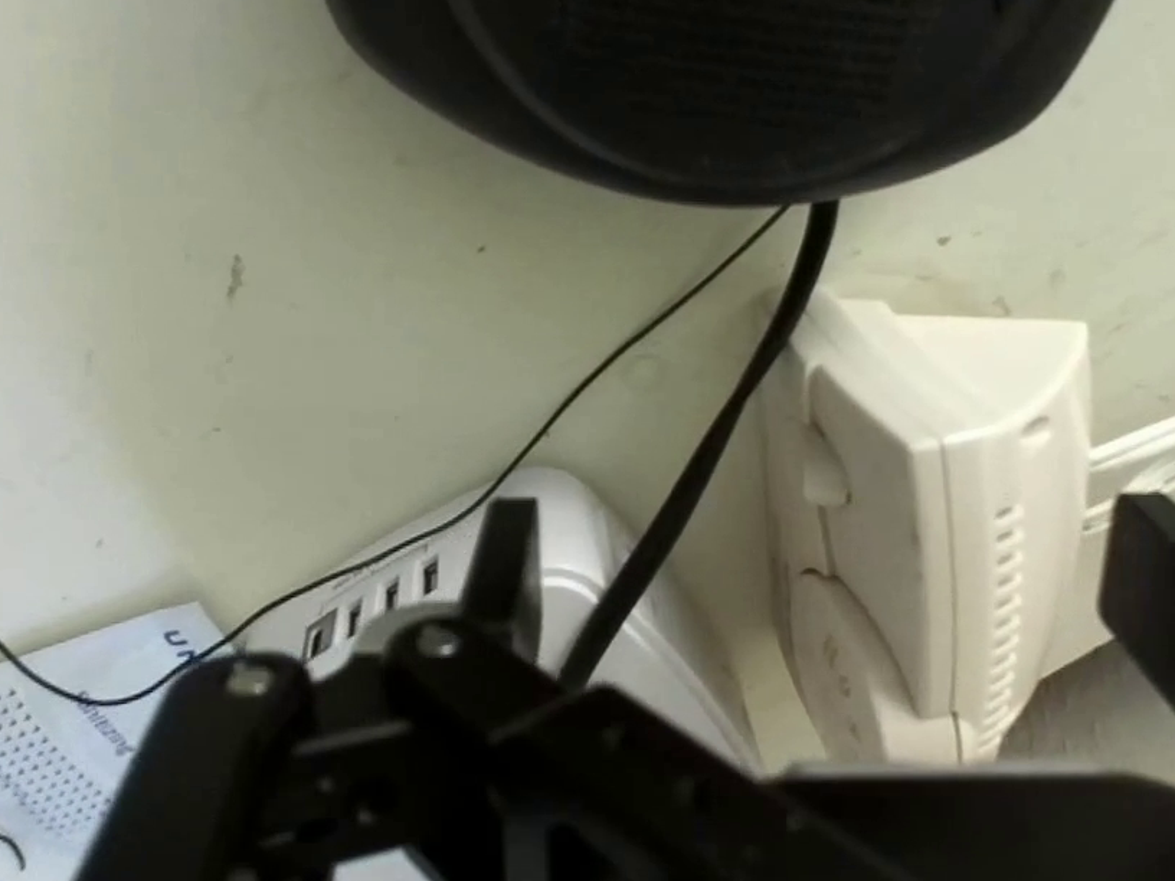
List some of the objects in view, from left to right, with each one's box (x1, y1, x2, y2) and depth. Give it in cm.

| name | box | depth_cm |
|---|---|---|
| thin black cable | [559, 202, 839, 687] | 22.1 |
| white plastic device | [762, 294, 1090, 763] | 18.3 |

